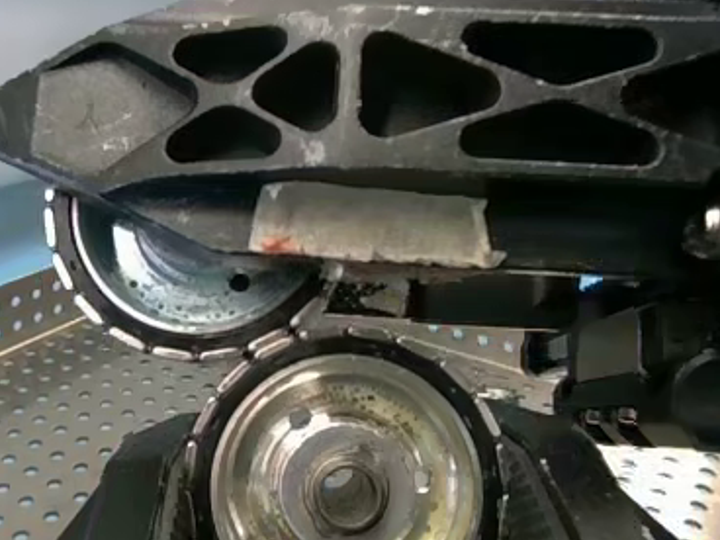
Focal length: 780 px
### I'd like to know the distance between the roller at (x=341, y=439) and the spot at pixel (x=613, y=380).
Roughly 42 mm.

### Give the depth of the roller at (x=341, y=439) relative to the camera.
86 mm from the camera.

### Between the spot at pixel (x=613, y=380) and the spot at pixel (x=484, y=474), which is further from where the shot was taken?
The spot at pixel (x=613, y=380), it's more distant.

